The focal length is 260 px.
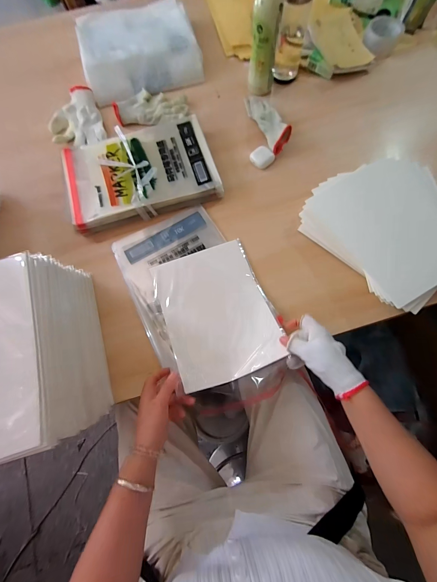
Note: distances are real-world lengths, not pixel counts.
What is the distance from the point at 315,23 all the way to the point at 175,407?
1.003 metres

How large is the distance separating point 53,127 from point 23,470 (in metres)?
1.368

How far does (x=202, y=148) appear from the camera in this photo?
60.1 centimetres

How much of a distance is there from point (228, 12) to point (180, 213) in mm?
708

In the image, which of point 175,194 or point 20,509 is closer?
point 175,194

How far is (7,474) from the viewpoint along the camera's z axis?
1132 mm

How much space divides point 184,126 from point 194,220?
0.783 feet

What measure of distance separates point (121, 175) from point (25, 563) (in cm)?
152.4

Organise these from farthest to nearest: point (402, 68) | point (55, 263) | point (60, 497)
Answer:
1. point (60, 497)
2. point (402, 68)
3. point (55, 263)

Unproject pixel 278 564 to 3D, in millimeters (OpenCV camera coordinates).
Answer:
(61, 279, 260)

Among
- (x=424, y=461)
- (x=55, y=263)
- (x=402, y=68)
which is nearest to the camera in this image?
(x=424, y=461)

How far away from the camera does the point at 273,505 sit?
423mm

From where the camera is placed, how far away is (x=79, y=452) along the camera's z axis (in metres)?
1.143

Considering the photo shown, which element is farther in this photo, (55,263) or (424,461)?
(55,263)

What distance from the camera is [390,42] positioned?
740 mm

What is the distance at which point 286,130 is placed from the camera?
0.616 metres

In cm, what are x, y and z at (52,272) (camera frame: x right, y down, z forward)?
(-26.6, -2.9, 41.7)

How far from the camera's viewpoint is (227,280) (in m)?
0.535

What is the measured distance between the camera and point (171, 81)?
0.724 m

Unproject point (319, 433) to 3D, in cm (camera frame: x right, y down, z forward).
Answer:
(18.4, 26.1, 47.7)

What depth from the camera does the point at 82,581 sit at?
11.60 inches

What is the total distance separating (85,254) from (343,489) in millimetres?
664

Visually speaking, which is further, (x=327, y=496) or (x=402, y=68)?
(x=402, y=68)
